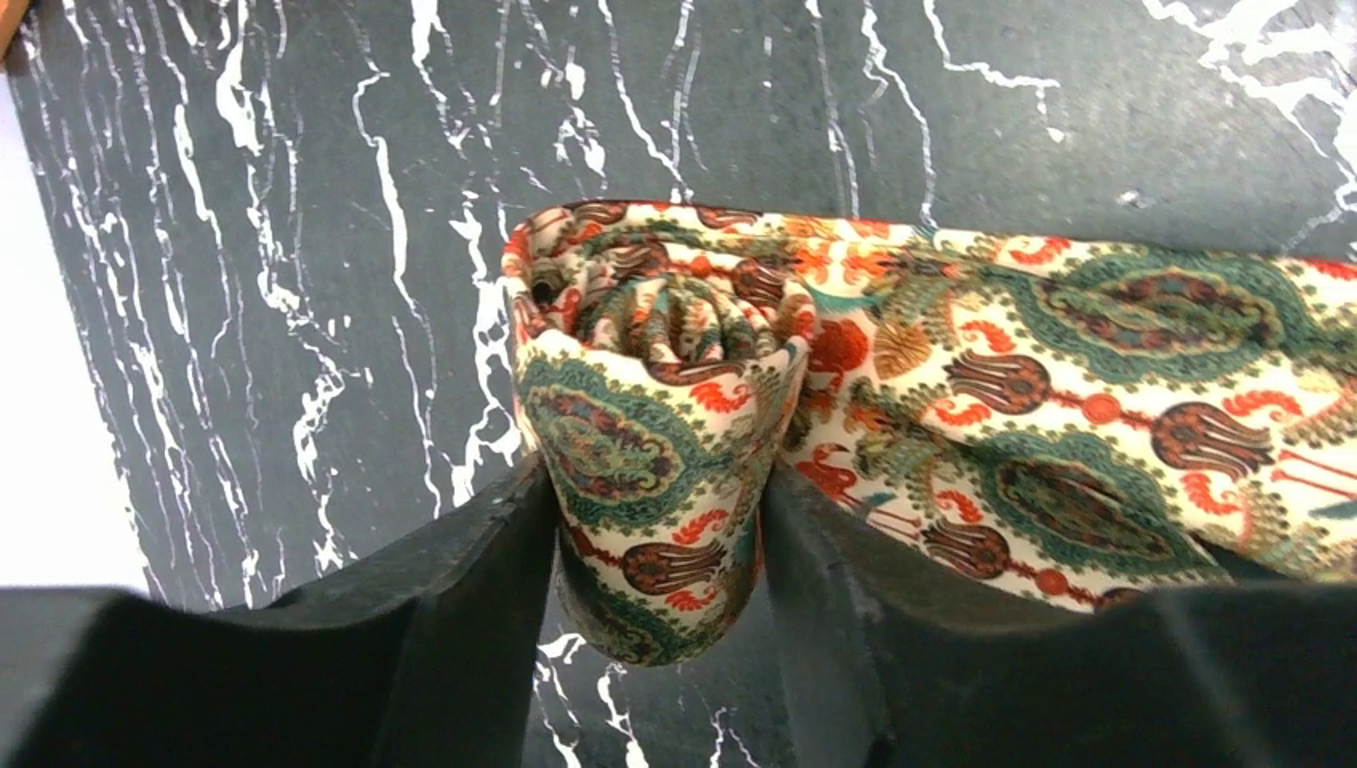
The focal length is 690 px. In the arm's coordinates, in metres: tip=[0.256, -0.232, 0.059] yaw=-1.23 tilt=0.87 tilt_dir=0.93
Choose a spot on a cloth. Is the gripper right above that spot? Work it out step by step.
Cloth: at (1066, 404)
Going straight down, the gripper lands at: (654, 472)
Offset right in the picture ≈ 0.075 m
Offset up in the picture ≈ 0.020 m
Picture right, in the arm's axes = (cos(yaw), sin(yaw)) = (cos(-1.23), sin(-1.23)) = (0.334, -0.942)
Picture up, in the arm's axes = (-sin(yaw), cos(yaw)) = (0.942, 0.334)
Move = offset right · picture right + offset up · picture up = 0.075 · (0.334, -0.942) + 0.020 · (0.942, 0.334) = (0.044, -0.064) m
Target = tip + move = (0.256, -0.232) + (0.044, -0.064) = (0.300, -0.296) m
Length of the move = √(0.044² + (-0.064)²) = 0.078 m
Lined up (within 0.02 m)? 0.078 ≥ 0.02, so no
